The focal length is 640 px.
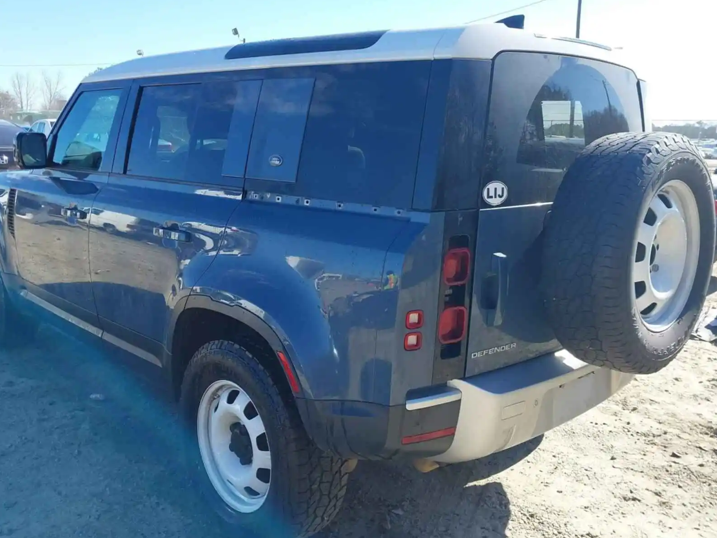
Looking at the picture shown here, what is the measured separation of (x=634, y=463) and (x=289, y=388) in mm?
2141

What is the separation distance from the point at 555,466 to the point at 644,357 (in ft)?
4.32

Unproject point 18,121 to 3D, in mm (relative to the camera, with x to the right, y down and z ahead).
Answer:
(-18380, -7954, 34293)

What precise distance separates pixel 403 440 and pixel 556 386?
0.73 metres

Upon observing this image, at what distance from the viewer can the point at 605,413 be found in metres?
4.24

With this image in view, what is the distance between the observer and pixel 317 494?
8.74 ft

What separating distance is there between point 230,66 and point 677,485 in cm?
313

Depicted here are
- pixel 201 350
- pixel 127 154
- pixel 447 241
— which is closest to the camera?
pixel 447 241

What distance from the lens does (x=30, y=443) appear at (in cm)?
373

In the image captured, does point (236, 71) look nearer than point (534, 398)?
No

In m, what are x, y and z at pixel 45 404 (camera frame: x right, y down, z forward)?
(-2.09, 0.90, 4.23)

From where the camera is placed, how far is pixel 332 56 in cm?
265

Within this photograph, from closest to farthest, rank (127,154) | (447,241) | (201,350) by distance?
1. (447,241)
2. (201,350)
3. (127,154)

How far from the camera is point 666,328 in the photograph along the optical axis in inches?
108

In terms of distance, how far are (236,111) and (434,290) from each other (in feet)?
4.49

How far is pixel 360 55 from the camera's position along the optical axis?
8.36ft

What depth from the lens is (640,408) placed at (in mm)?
4326

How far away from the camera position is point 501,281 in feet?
8.10

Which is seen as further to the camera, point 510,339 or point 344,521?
point 344,521

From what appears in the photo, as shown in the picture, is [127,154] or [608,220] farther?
[127,154]

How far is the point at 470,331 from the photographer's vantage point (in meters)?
2.44

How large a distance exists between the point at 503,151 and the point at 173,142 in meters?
1.77

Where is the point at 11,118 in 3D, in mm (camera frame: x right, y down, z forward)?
(-20123, -8737, 36750)
